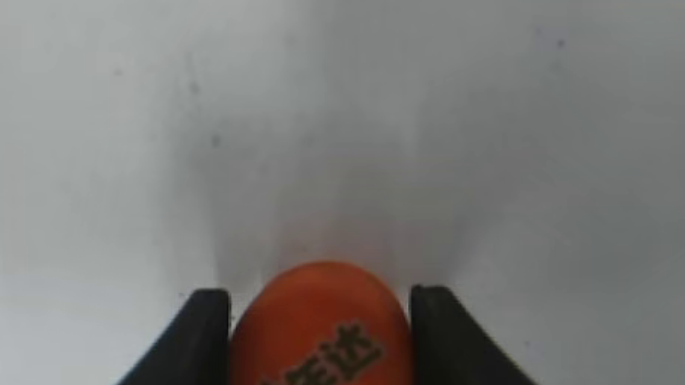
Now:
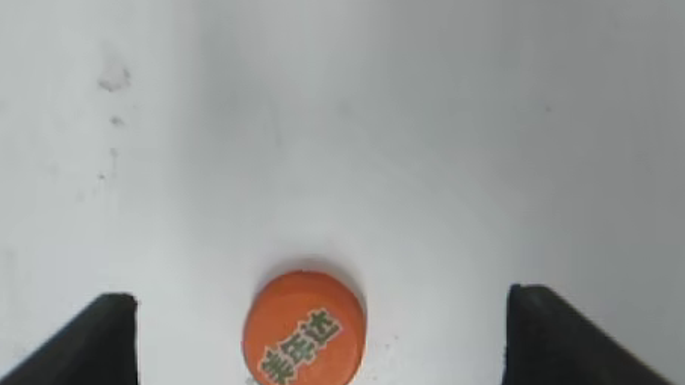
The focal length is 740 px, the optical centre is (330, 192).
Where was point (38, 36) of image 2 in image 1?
out of view
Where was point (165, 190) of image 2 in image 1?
[31, 132]
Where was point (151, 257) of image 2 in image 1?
[16, 222]
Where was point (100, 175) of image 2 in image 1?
out of view
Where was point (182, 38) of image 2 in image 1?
out of view
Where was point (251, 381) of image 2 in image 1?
out of view
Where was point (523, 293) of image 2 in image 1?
on the gripper
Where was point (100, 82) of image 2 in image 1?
out of view
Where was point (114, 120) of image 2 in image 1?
out of view
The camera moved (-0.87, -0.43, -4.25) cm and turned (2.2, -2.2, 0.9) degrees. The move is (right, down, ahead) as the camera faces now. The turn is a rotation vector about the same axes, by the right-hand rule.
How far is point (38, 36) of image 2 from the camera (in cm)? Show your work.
In image 1: out of view, so can't triangulate
Estimated depth ≈ 17.0 cm
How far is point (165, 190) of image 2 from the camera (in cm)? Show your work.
In image 1: (31, 132)
Lens distortion: small
Corrected for the turn = (31, 132) rotated by (-2.2, 2.2, -0.9) degrees = (64, 166)
Parallax in x = 64 − 165 = -101 px
Pixels from centre = 64 − 330 = -266 px
Depth = (focal length × move right − pixels from centre × move ahead) / parallax = (740 × (-0.87) − (-266) × (-4.25)) / (-101) = (-643.8 − 1130.5) / (-101) = -1774.3 / (-101) = 17.6 cm
